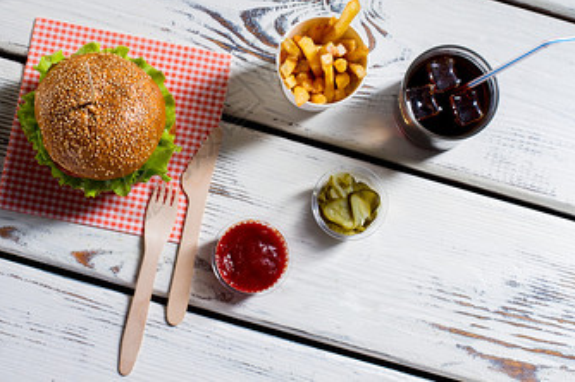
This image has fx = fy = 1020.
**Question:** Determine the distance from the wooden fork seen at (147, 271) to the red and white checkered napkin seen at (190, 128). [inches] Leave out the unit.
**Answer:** 4.8

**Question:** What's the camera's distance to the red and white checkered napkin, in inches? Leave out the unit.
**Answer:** 33.3

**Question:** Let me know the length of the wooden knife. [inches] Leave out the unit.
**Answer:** 6.4

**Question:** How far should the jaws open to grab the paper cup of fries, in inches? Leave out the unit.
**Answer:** 2.8

